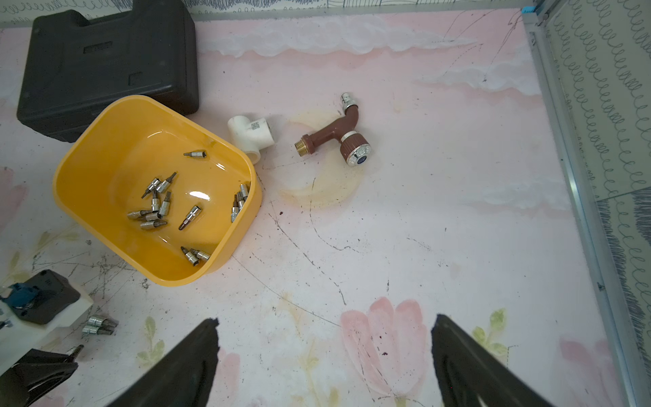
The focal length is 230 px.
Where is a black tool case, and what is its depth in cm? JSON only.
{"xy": [96, 61], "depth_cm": 32.7}
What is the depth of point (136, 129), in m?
0.34
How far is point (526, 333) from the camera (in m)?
0.27
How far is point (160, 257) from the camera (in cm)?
28.8
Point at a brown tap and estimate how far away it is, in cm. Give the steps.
Location: (340, 130)
Endpoints: (326, 126), (363, 162)
Apparent size = sqrt((363 - 326)**2 + (162 - 126)**2) = 52 px
Actual size ~ 7.2 cm
Depth = focal length * actual size / apparent size = 230 * 7.2 / 52 = 31.8 cm
